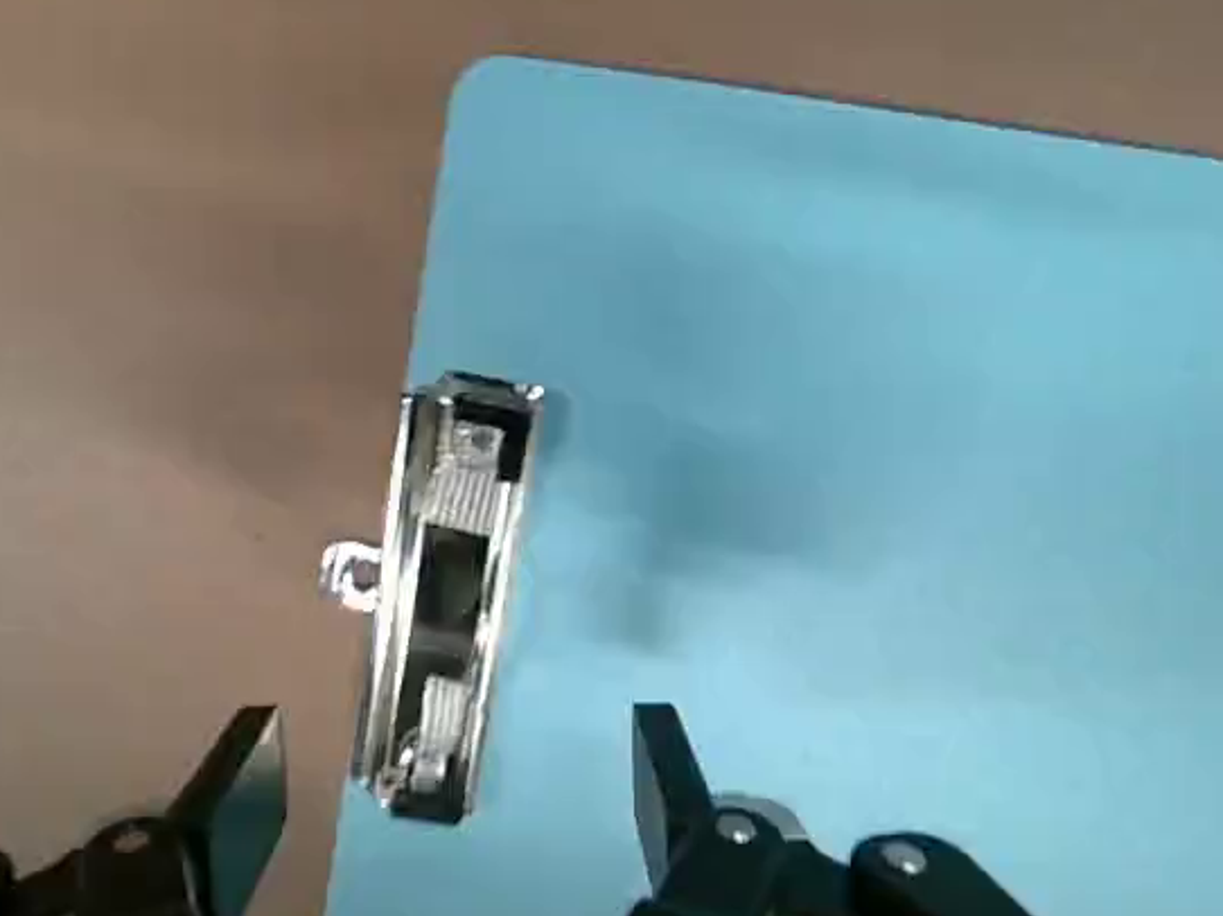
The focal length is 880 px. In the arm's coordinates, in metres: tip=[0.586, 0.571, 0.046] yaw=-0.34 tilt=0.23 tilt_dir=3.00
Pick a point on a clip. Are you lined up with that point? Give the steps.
Clip: at (443, 596)
Spot straight below the gripper: (495, 672)
Gap right in the picture ≈ -0.010 m
Gap up in the picture ≈ 0.017 m
Picture right, in the arm's axes = (cos(yaw), sin(yaw)) = (cos(-0.34), sin(-0.34)) = (0.943, -0.333)
Picture up, in the arm's axes = (-sin(yaw), cos(yaw)) = (0.333, 0.943)
Move = gap right * picture right + gap up * picture up = -0.010 * (0.943, -0.333) + 0.017 * (0.333, 0.943) = (-0.004, 0.019) m
New position = tip + move = (0.586, 0.571) + (-0.004, 0.019) = (0.582, 0.590) m
Distance to move = sqrt((-0.004)^2 + 0.019^2) = 0.019 m
Lined up (within 0.02 m)? 0.019 < 0.02, so yes
